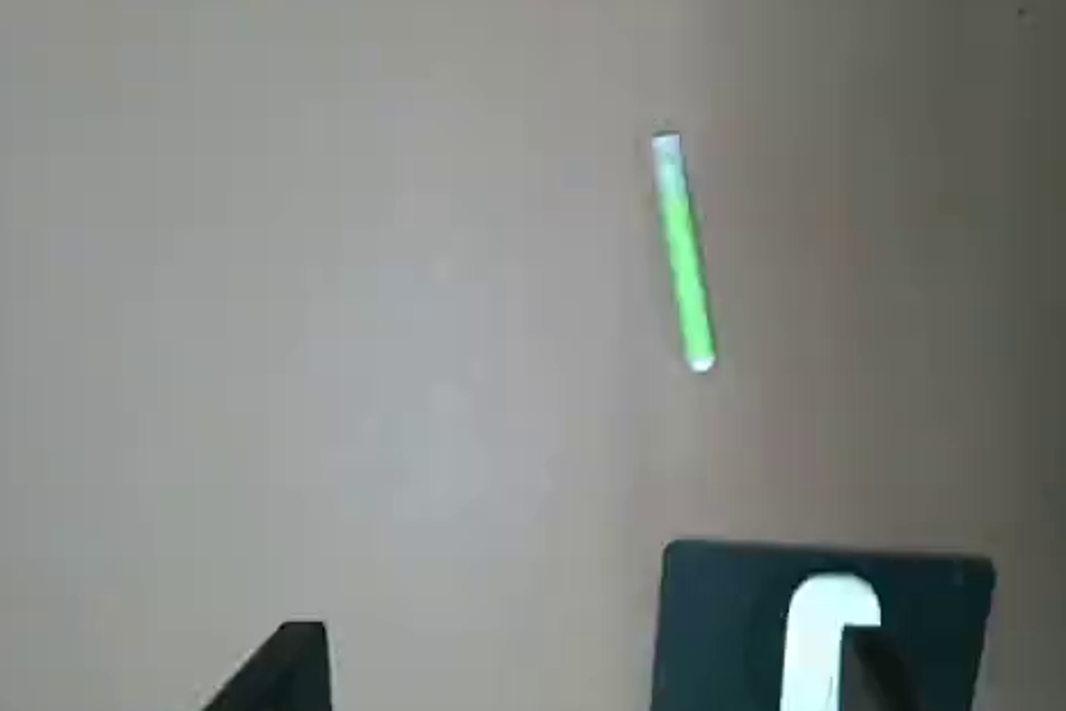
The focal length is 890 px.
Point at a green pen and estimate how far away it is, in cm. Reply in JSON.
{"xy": [687, 252], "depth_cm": 49.8}
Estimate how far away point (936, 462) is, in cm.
53.3
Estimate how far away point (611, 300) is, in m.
0.512
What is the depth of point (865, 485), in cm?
53.7
